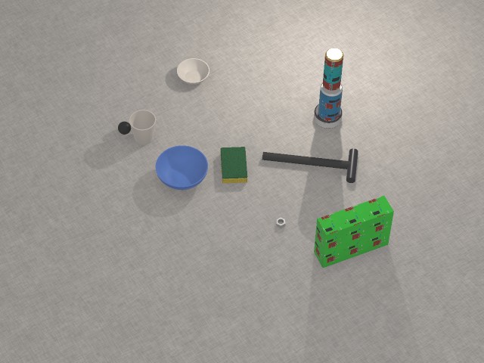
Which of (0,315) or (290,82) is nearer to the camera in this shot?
(0,315)

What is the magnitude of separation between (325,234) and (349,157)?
16.19 inches

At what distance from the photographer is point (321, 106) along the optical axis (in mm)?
3966

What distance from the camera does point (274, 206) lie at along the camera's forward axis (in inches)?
151.77

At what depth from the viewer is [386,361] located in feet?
11.653

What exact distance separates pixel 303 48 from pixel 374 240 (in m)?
0.797

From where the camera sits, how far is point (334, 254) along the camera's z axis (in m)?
3.696

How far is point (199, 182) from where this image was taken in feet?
12.625

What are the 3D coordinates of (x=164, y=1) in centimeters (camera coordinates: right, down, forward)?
(-25.4, -59.1, 435.1)

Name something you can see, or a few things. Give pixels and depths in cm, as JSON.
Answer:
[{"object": "bowl", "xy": [181, 167], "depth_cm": 393.3}, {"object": "box", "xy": [353, 231], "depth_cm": 364.3}]

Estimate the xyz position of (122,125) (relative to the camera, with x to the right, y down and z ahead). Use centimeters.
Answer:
(-35.8, -16.9, 398.3)

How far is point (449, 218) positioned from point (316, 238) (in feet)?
1.381

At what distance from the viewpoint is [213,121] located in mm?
4046

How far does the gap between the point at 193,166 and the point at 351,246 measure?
0.553 meters

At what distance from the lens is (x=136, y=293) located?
367.4cm

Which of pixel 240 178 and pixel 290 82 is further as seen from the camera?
pixel 290 82

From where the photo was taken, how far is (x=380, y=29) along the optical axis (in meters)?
4.282

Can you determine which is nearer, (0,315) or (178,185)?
(0,315)
